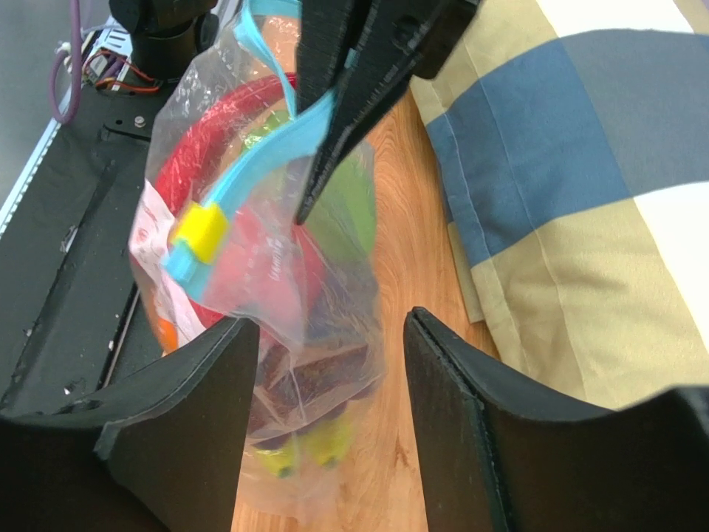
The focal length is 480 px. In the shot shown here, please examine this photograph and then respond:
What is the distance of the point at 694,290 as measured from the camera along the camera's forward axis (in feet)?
1.121

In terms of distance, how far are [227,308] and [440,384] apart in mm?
80

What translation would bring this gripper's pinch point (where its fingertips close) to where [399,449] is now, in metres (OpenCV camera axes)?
(0.044, 0.131, 0.236)

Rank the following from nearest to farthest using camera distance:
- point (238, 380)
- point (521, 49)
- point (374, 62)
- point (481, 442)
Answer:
point (481, 442) < point (238, 380) < point (374, 62) < point (521, 49)

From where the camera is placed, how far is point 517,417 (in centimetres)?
6.0

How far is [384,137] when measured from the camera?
0.535m

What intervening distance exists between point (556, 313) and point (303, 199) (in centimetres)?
26.9

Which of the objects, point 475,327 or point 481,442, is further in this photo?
point 475,327

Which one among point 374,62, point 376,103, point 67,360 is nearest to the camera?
point 374,62

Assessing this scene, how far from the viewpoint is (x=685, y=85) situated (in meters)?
0.412

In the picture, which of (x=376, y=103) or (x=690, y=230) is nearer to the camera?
(x=376, y=103)

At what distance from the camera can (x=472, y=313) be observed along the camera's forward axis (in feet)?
1.466

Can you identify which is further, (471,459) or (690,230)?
(690,230)

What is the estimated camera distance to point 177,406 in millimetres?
75

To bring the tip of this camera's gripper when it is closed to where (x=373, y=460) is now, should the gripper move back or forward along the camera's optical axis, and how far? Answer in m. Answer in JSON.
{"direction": "forward", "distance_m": 0.227}

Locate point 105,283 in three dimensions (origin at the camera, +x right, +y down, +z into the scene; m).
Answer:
(-0.209, 0.015, 0.388)

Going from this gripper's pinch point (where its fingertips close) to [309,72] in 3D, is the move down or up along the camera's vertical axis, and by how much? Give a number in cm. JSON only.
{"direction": "up", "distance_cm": 8.1}

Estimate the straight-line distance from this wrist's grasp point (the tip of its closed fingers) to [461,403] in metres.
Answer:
0.073

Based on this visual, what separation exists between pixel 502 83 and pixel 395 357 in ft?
0.870

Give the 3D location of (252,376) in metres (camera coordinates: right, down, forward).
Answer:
(-0.030, 0.032, 0.138)

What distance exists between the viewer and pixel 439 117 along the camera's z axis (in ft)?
1.603

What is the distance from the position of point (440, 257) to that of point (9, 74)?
1.541 feet

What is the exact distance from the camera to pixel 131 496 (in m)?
0.059

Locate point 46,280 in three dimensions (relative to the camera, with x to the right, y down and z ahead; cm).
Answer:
(-25.3, 1.2, 37.6)

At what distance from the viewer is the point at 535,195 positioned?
1.324ft

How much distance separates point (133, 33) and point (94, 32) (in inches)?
4.90

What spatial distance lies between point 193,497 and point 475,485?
4.8 centimetres
